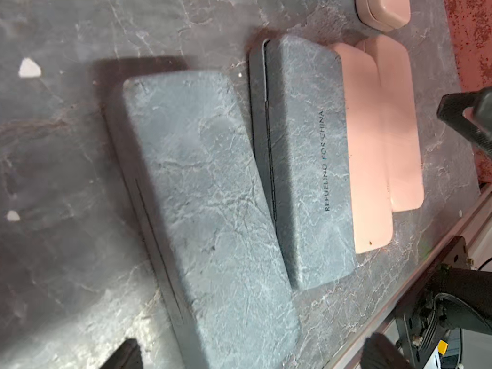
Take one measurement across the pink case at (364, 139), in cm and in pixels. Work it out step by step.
Actual span ≈ 16.3 cm
Edge pixels: (353, 46), (378, 247)
Span in pixels = √((378 - 353)² + (247 - 46)²) = 203 px
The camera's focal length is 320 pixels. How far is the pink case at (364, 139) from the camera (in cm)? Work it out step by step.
Depth = focal length · actual span / span in pixels = 320 · 16.3 / 203 = 25.7 cm
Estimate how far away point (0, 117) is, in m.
0.139
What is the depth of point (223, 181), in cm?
17.1
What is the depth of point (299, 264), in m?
0.203
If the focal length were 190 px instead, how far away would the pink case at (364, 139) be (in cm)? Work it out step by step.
Depth = focal length · actual span / span in pixels = 190 · 16.3 / 203 = 15.3 cm
